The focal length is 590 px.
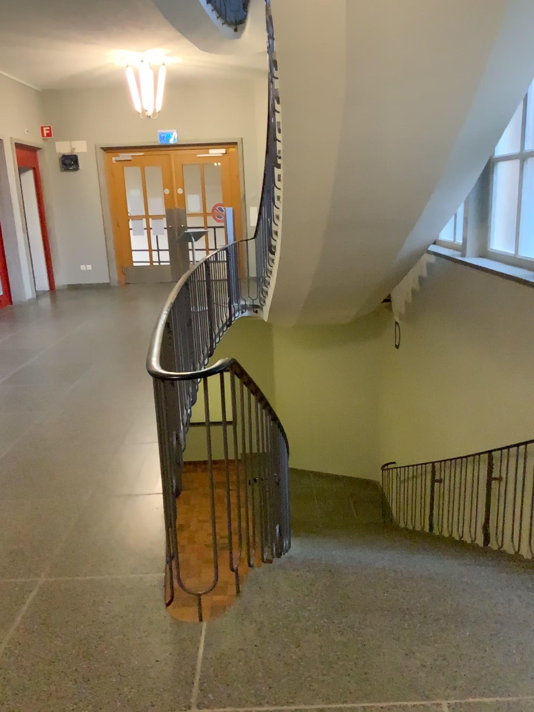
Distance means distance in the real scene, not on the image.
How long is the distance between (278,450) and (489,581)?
134 centimetres

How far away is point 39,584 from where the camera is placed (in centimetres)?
231

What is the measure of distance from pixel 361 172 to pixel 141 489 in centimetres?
269

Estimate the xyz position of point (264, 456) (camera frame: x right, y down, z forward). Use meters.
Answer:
(-0.01, 0.58, 3.14)

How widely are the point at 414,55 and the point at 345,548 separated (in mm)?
2739

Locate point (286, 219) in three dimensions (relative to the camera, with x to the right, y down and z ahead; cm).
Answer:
(17, -105, 482)

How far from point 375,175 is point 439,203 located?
86 centimetres

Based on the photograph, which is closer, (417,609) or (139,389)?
(417,609)

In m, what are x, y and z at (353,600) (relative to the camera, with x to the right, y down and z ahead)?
(0.32, 0.91, 2.12)

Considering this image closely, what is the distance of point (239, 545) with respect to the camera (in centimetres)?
221

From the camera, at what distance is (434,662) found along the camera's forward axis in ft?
6.04

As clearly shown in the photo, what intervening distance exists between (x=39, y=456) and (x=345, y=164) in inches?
110

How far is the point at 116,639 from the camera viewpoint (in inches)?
78.4

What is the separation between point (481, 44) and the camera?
3111 millimetres

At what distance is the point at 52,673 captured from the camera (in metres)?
1.86

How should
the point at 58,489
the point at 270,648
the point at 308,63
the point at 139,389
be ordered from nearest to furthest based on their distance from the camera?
1. the point at 270,648
2. the point at 58,489
3. the point at 308,63
4. the point at 139,389

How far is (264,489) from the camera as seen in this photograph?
10.3 feet

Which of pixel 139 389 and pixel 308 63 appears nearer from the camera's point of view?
pixel 308 63

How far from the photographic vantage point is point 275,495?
3.19 m

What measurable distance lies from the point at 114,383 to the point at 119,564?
2.51 metres

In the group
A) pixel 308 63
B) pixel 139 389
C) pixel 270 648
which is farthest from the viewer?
pixel 139 389

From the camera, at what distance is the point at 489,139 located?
403cm
